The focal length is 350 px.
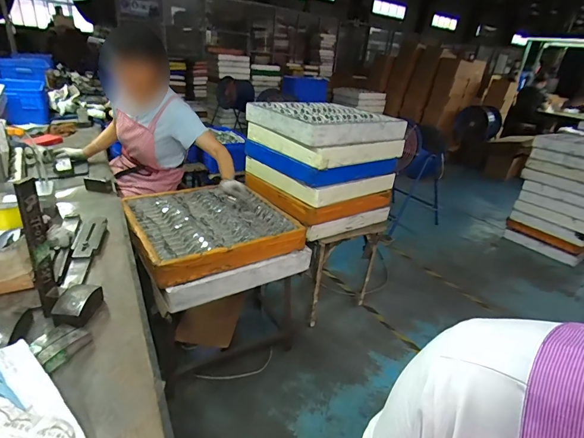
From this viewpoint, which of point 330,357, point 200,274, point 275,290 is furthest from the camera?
point 275,290

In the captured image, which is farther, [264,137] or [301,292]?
[301,292]

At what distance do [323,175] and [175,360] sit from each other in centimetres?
97.7

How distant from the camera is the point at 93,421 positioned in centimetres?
51.8

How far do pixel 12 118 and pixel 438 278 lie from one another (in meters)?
3.027

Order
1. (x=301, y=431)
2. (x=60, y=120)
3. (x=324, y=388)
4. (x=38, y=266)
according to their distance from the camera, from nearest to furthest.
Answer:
1. (x=38, y=266)
2. (x=301, y=431)
3. (x=324, y=388)
4. (x=60, y=120)

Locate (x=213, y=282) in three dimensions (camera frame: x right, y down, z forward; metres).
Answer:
(-0.255, 0.209, 1.130)

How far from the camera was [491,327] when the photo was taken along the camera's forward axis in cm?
23.3

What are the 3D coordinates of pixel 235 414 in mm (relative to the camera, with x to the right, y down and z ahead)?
(-220, 763, 1353)

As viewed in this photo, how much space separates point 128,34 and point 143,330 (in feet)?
3.525

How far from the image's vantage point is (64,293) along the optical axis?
2.257 ft

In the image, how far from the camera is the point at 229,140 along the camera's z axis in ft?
8.962

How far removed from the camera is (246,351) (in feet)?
5.136

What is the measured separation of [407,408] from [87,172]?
1648mm

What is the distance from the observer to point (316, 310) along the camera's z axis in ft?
6.217

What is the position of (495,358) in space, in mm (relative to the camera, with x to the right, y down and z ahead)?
(128, 87, 217)

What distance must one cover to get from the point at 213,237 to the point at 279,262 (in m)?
0.258

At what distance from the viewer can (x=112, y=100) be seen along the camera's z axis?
56.48 inches

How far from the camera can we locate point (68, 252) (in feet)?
2.840

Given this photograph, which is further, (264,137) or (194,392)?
(264,137)

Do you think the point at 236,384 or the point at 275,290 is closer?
the point at 236,384

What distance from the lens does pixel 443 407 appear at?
0.197 metres

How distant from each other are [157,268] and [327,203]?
773 mm
